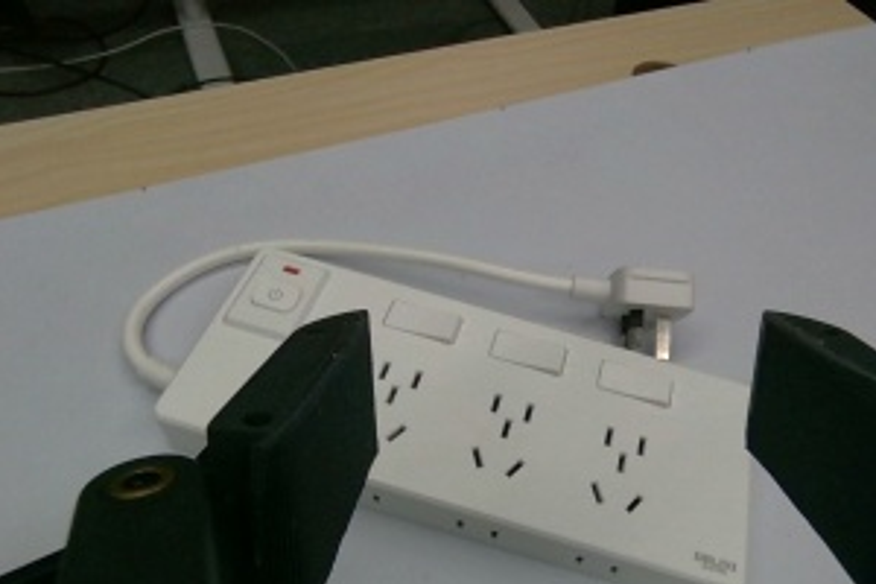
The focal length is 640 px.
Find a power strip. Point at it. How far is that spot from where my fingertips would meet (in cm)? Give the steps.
Where the fingertips would meet: at (576, 362), depth ≈ 11.2 cm
Power strip: at (565, 454), depth ≈ 23.2 cm
Ahead = object depth - fingertip depth = 23.2 - 11.2 = 12.0 cm
Right of the fingertips ≈ 0.7 cm
Down from the fingertips ≈ 3.6 cm
Straight-line distance = sqrt(ahead^2 + right^2 + down^2) = sqrt(12.0^2 + 0.7^2 + 3.6^2) = 12.5 cm
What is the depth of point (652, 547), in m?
0.22
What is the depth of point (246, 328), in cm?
24.3
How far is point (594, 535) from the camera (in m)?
0.22
